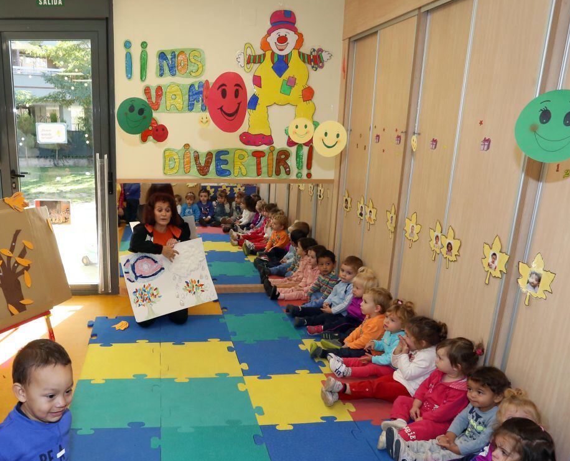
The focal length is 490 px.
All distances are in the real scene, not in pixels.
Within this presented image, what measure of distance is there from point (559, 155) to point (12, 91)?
16.7 ft

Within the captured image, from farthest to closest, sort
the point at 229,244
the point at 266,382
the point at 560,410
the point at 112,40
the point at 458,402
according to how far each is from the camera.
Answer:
the point at 229,244
the point at 112,40
the point at 266,382
the point at 458,402
the point at 560,410

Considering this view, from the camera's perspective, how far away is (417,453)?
2.85 meters

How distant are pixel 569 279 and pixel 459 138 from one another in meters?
1.28

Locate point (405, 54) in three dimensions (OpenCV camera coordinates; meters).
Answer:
(1.01, -1.47, 4.02)

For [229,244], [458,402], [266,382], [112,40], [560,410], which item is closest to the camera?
[560,410]

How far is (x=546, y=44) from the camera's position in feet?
8.14

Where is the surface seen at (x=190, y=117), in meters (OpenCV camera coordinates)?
(-0.98, -1.17, 5.10)

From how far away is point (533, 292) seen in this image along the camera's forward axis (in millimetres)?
2660

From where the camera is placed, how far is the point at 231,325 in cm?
473

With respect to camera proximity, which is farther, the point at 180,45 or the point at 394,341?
the point at 180,45

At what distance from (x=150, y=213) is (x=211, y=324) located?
1219 mm

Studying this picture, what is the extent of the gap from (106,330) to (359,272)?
2.40 metres

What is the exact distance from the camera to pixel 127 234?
6658 mm

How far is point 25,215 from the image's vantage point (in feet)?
12.8

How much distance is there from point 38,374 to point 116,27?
13.6 feet

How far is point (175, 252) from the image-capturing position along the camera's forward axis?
4696 millimetres

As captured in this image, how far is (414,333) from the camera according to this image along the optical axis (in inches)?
134

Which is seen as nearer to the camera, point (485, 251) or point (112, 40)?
point (485, 251)

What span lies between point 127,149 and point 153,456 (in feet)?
10.5

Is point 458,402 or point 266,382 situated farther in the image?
point 266,382

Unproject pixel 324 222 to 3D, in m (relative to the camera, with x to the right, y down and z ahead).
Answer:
(0.49, -0.10, 6.03)

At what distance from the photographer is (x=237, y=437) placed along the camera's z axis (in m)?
3.06
